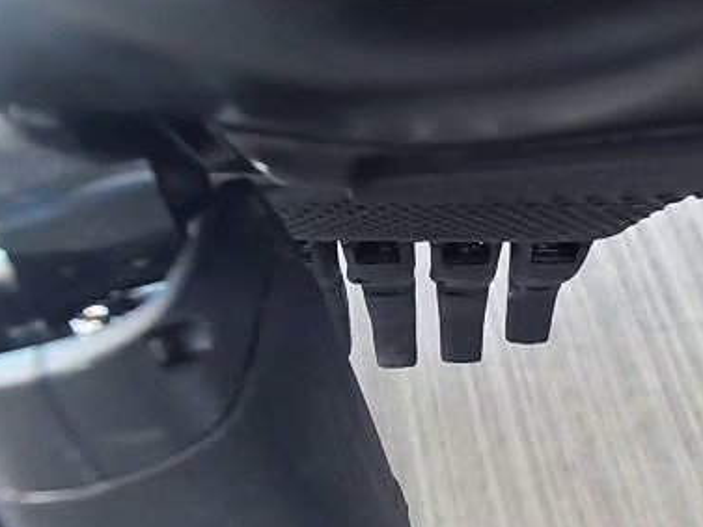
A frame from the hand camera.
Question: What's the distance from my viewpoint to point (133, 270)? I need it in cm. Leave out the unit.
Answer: 5.9

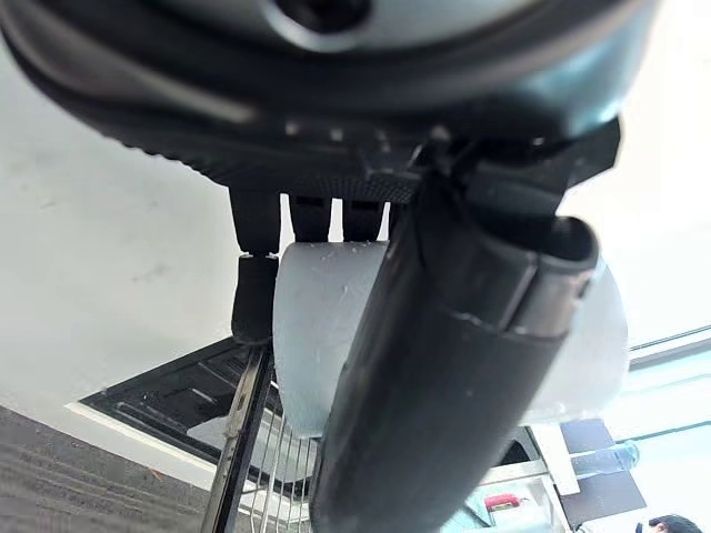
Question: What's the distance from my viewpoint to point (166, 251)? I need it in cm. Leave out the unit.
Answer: 32.7

